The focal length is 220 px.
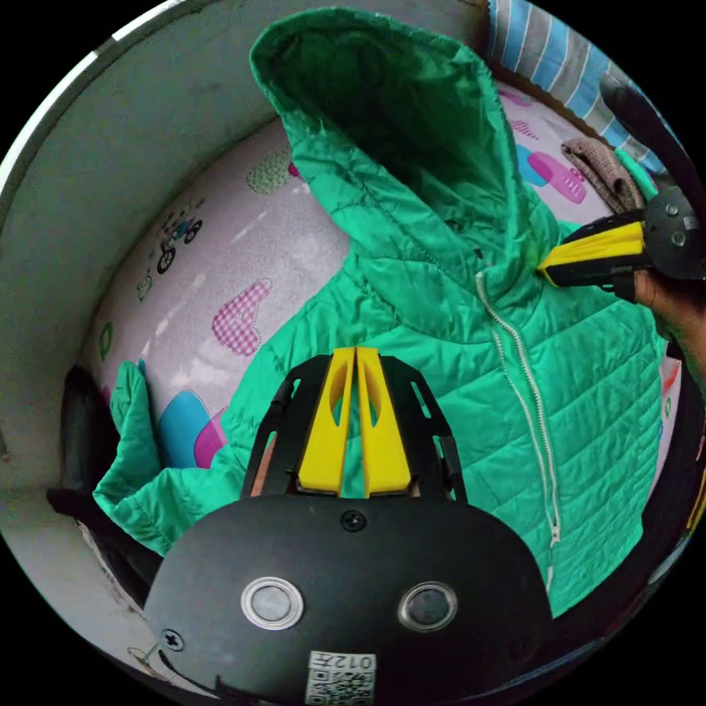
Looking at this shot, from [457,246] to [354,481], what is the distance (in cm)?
19.9

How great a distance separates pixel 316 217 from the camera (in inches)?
9.41

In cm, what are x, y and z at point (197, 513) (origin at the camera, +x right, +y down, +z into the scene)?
(-13.9, 14.4, 13.4)

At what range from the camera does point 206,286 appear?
248mm

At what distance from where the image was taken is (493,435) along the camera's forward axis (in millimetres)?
145

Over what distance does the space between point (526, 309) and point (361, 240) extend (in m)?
0.163

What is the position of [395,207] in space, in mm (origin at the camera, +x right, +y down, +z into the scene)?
(35, -117, 154)

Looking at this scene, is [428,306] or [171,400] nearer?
[428,306]

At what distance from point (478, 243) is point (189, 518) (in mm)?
376

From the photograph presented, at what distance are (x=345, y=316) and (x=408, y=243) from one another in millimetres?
77

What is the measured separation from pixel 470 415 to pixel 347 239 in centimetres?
21.1

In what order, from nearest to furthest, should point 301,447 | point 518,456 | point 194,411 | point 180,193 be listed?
1. point 301,447
2. point 518,456
3. point 194,411
4. point 180,193

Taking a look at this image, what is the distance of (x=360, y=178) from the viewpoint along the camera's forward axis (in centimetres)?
15.2

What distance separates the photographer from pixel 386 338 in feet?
0.567

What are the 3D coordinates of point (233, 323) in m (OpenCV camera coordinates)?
(-0.138, -0.034, 0.231)

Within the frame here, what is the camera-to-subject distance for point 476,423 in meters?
0.147

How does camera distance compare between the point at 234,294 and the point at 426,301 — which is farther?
the point at 234,294

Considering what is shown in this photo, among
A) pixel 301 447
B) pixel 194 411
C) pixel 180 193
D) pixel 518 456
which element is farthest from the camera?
pixel 180 193

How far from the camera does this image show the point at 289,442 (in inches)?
2.80

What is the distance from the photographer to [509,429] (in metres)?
0.145

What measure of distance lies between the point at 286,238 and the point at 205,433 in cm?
25.4

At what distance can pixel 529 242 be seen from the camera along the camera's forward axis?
0.142 m

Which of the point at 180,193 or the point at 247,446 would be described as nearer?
the point at 247,446
